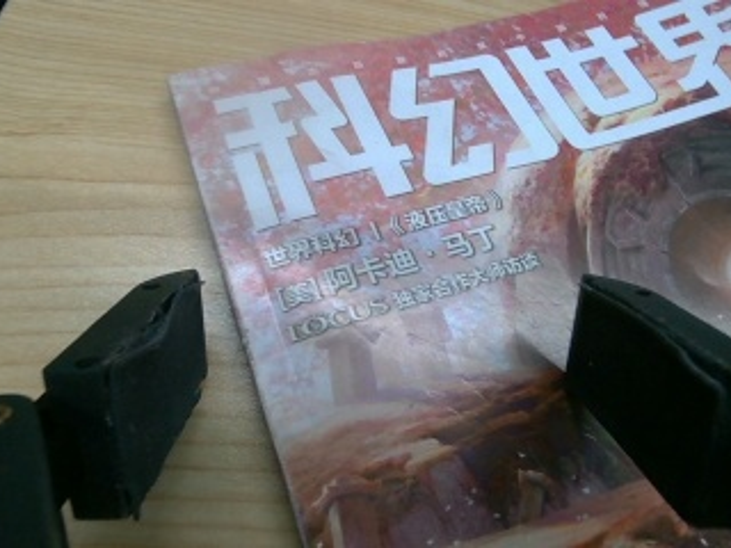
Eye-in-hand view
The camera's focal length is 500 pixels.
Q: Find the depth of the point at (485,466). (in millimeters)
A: ~98 millimeters
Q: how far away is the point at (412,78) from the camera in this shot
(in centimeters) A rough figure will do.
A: ~14 centimeters
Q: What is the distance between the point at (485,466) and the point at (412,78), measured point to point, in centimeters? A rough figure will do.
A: ~10 centimeters
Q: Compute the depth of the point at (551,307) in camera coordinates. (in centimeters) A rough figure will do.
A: ~12 centimeters
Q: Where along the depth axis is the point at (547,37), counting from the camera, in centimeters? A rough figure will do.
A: ~16 centimeters
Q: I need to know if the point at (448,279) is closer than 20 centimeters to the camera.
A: yes
